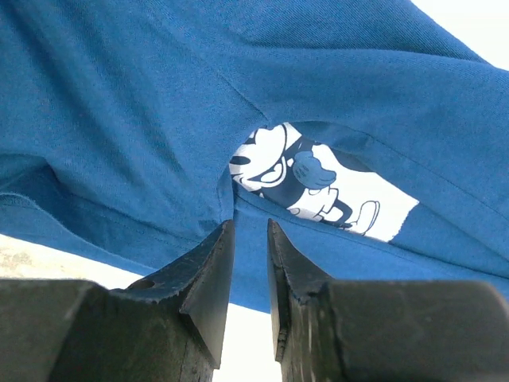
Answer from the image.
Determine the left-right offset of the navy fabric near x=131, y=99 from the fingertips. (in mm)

left 62

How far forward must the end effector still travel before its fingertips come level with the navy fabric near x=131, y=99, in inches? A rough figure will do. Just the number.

2

